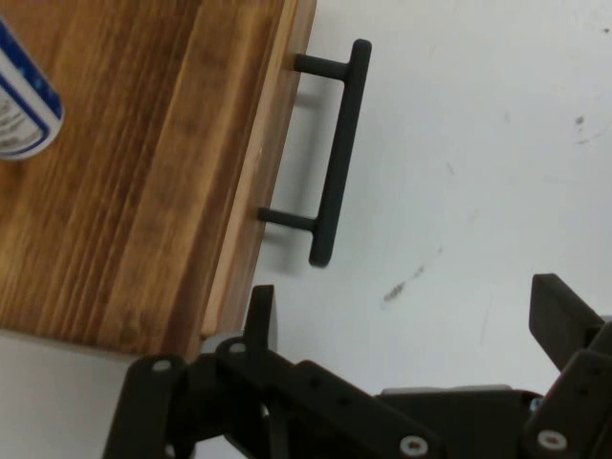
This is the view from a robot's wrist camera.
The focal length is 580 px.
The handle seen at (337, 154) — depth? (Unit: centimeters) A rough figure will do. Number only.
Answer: 41
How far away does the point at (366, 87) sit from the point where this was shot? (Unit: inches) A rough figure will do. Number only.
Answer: 20
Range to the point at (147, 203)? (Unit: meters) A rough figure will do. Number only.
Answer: 0.32
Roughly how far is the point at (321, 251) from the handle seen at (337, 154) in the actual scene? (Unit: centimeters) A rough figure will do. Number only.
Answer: 7
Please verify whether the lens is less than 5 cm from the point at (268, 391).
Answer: No.
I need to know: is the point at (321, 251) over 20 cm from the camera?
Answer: Yes.
